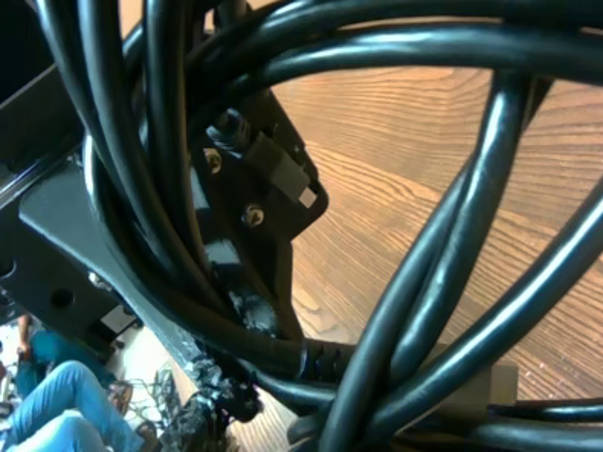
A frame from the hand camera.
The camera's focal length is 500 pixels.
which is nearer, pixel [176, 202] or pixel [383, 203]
pixel [176, 202]
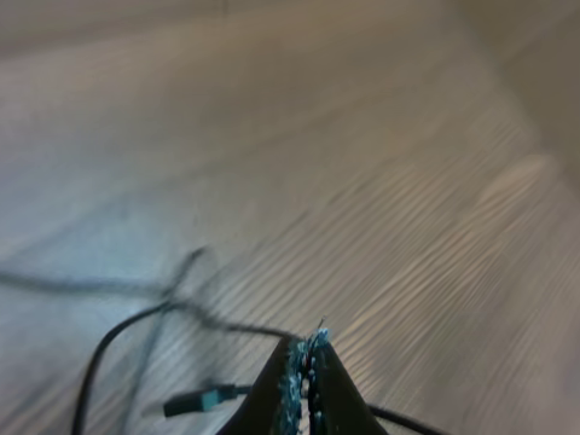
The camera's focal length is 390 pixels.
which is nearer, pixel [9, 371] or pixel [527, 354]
pixel [9, 371]
